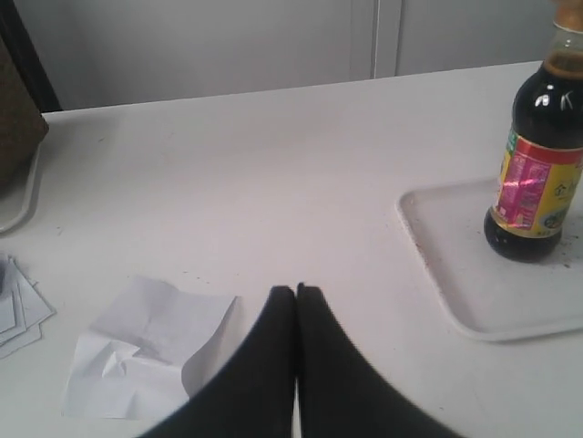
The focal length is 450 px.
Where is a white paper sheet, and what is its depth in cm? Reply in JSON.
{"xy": [132, 353], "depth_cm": 36.3}
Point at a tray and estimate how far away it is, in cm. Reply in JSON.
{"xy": [496, 298], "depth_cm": 40.5}
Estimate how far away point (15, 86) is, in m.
0.556
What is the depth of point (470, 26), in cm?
105.4
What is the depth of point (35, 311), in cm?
43.2
